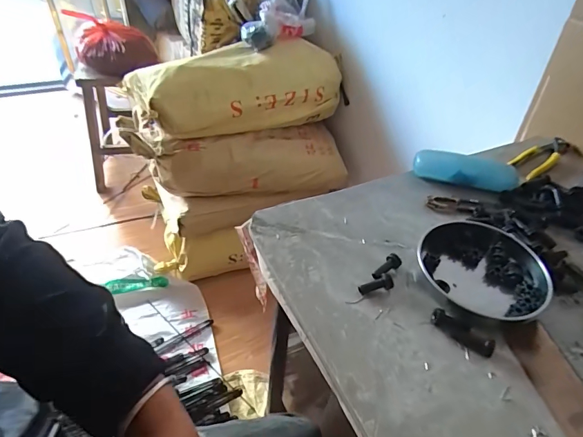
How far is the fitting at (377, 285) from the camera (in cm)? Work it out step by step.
Opposite edges: (360, 294), (392, 279)
Physical size across the view ≈ 3.9 cm
Size in the image = √((392 - 360)² + (294 - 279)²) = 35 px
Focal length ≈ 380 px
Depth = focal length · physical size / size in the image = 380 · 3.9 / 35 = 42.3 cm
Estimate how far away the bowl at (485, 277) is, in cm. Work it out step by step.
Opposite edges: (422, 237), (548, 305)
Physical size across the view ≈ 16.5 cm
Size in the image = √((548 - 422)² + (305 - 237)²) = 143 px
Depth = focal length · physical size / size in the image = 380 · 16.5 / 143 = 43.8 cm
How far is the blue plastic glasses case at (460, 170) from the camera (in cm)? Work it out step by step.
Opposite edges: (413, 161), (520, 180)
Physical size across the view ≈ 16.4 cm
Size in the image = √((520 - 413)² + (180 - 161)²) = 109 px
Depth = focal length · physical size / size in the image = 380 · 16.4 / 109 = 57.2 cm
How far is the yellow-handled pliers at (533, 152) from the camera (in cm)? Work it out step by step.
Opposite edges: (513, 166), (562, 139)
Physical size across the view ≈ 9.6 cm
Size in the image = √((562 - 513)² + (166 - 139)²) = 56 px
Depth = focal length · physical size / size in the image = 380 · 9.6 / 56 = 65.1 cm
